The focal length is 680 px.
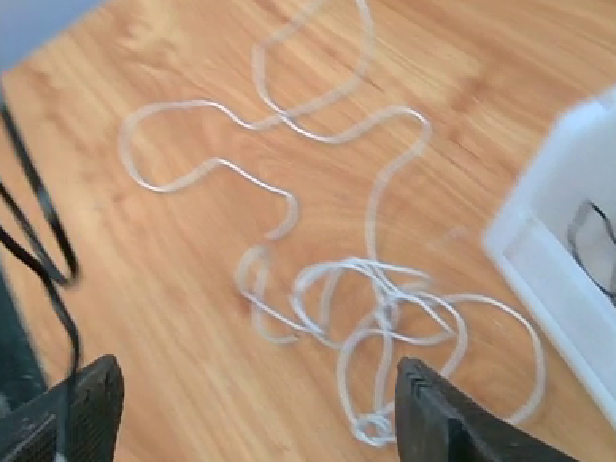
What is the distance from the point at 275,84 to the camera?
44.4 cm

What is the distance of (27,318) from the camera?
0.398 meters

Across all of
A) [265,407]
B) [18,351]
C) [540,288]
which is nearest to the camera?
[540,288]

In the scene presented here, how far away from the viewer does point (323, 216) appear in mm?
370

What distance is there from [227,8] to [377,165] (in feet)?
0.675

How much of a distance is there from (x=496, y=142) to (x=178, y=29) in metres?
0.268

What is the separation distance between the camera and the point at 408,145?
0.379m

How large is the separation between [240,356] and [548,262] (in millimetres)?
153

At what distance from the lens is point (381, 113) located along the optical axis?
39.9cm

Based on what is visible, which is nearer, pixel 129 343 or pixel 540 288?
pixel 540 288

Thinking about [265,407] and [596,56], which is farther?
[596,56]

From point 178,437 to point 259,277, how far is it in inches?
3.63

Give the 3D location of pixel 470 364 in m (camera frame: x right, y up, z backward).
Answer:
(0.071, -0.058, -0.296)

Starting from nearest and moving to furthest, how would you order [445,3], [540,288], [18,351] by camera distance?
1. [540,288]
2. [18,351]
3. [445,3]

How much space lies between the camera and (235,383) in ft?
1.075

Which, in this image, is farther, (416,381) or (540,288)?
(540,288)

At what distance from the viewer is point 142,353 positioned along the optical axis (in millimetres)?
357

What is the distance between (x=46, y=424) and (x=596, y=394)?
0.205 meters

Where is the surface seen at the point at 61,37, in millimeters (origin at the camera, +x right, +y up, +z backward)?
(-204, 159, -568)

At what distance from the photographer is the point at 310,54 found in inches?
17.70

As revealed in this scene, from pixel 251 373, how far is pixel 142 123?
21.7 cm

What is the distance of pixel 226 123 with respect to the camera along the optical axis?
438 mm

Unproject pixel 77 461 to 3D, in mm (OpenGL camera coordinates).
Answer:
(-39, -39, -111)
